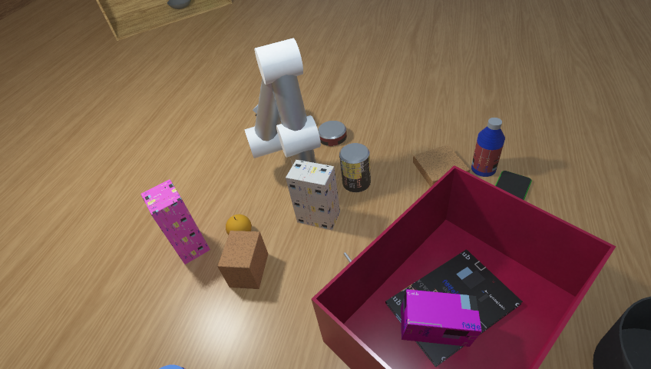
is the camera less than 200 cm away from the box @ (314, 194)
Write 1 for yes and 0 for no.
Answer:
1
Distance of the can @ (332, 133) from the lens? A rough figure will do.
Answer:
The depth is 113 cm.
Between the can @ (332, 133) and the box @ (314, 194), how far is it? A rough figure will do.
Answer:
I'd say 33 cm.
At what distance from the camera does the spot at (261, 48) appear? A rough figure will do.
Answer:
The spot at (261, 48) sits about 79 cm away.
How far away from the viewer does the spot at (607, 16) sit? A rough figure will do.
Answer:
I'd estimate 149 cm.
